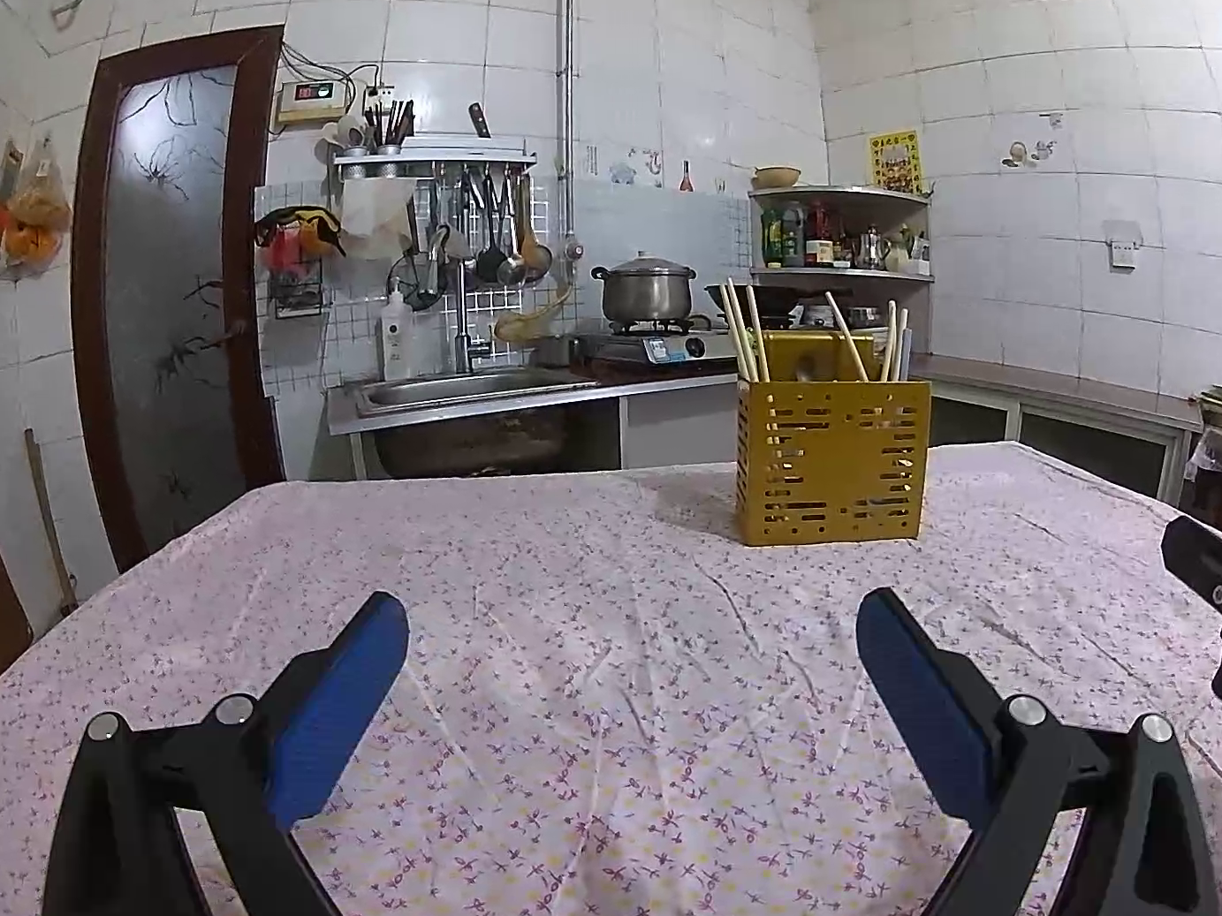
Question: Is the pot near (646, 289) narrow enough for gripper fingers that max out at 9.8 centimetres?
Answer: no

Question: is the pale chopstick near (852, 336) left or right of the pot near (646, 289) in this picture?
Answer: right

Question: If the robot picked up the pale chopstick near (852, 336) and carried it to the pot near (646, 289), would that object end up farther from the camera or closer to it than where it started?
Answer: farther

